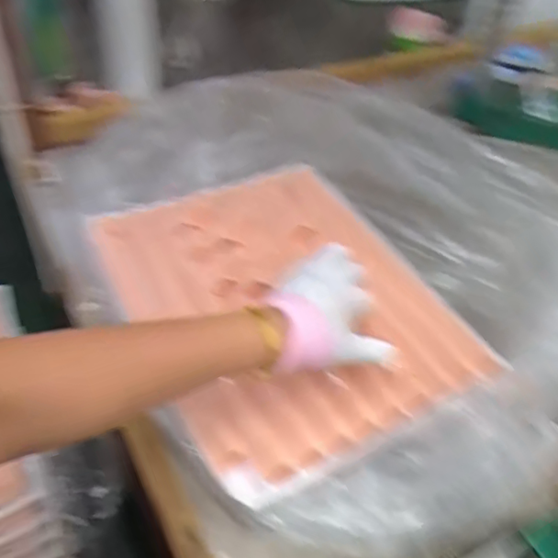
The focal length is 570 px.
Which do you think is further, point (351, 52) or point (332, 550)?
point (351, 52)

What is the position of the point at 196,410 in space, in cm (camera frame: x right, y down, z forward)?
(-7.2, 11.6, 50.4)

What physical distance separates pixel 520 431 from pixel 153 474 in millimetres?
326

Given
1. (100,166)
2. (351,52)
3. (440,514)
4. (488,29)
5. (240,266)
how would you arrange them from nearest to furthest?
(440,514) → (240,266) → (100,166) → (488,29) → (351,52)

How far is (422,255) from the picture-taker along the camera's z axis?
730mm

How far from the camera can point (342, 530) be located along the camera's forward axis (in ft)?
1.526

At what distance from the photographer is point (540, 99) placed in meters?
0.963

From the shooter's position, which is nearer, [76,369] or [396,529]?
[76,369]

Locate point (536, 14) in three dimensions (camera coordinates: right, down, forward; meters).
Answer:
(0.425, -0.437, 0.945)

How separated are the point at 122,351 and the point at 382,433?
0.237 meters

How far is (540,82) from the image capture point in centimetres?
100.1

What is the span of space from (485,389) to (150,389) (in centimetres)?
30.1

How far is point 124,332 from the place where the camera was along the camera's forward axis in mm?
398

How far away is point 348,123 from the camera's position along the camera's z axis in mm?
870

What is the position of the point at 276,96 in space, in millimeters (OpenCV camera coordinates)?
(-3, -245, 770)

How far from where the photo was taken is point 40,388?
35.8 cm

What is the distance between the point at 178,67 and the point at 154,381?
1.969 feet

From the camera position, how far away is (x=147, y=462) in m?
0.493

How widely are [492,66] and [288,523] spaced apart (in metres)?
0.866

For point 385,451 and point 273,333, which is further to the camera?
point 385,451

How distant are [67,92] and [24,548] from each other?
0.627 meters

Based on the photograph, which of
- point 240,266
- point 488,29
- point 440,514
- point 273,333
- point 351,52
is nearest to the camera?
point 273,333

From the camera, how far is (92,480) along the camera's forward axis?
0.737 metres
